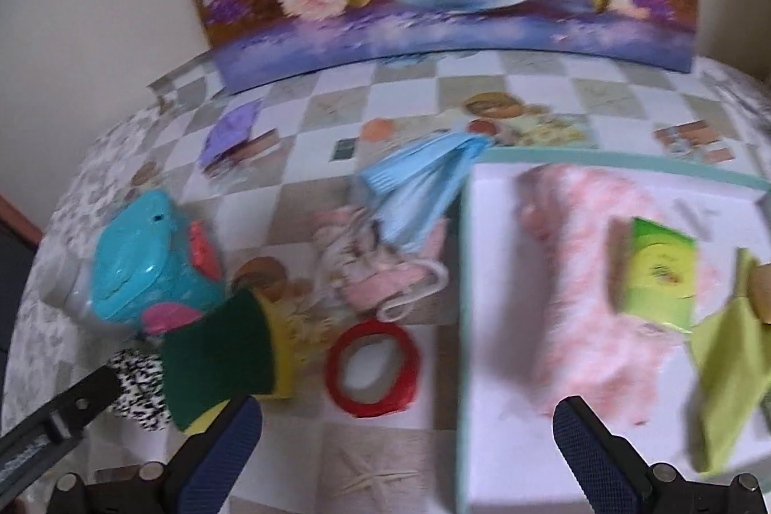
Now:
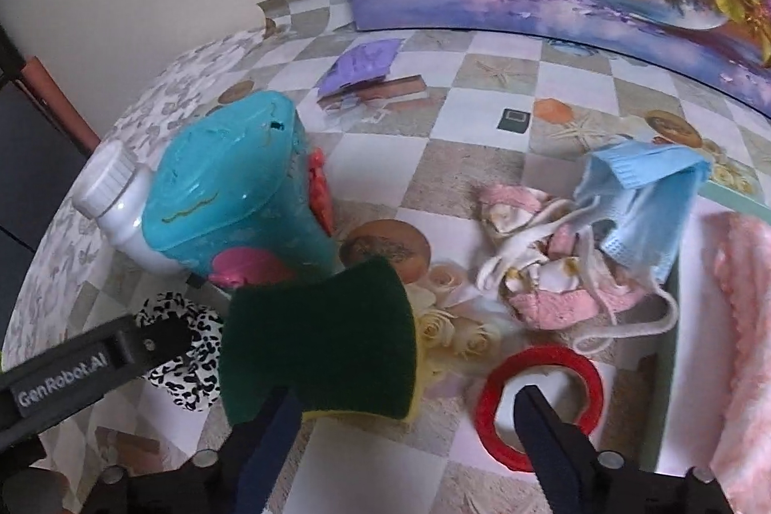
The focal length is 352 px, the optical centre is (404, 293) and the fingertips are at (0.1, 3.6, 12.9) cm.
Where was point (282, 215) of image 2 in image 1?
[173, 277]
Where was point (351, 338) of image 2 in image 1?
[234, 348]
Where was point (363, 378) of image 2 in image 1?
[244, 373]
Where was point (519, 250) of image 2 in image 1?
[332, 258]
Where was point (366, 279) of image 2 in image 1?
[237, 307]
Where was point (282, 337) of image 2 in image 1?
[196, 359]
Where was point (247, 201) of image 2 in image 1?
[149, 274]
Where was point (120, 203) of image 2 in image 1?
[75, 291]
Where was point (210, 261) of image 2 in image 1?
[140, 318]
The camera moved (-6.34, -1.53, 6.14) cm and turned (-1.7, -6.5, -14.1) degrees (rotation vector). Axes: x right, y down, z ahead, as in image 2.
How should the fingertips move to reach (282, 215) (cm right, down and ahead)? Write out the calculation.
Match in image 1: (173, 277)
Lens distortion: too large to triangulate
Depth by eye: about 13.4 cm
Right of the camera: about -4.9 cm
Down from the camera: about -3.2 cm
From the fingertips = (right, down, depth) - fingertips = (-4.9, -3.2, 13.4) - (0.1, 3.6, 12.9) = (-5.0, -6.8, 0.5) cm
Would the fingertips close on that exact spot? no
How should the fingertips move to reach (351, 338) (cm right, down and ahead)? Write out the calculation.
Match in image 1: (234, 348)
Lens distortion: too large to triangulate
Depth by eye: about 14.6 cm
Right of the camera = (x - centre x) * depth / focal length = (351 - 404) * 14.6 / 352 = -2.2 cm
Down from the camera = (y - centre y) * depth / focal length = (338 - 293) * 14.6 / 352 = 1.9 cm
From the fingertips = (right, down, depth) - fingertips = (-2.2, 1.9, 14.6) - (0.1, 3.6, 12.9) = (-2.3, -1.7, 1.7) cm
Would the fingertips close on that exact spot? no
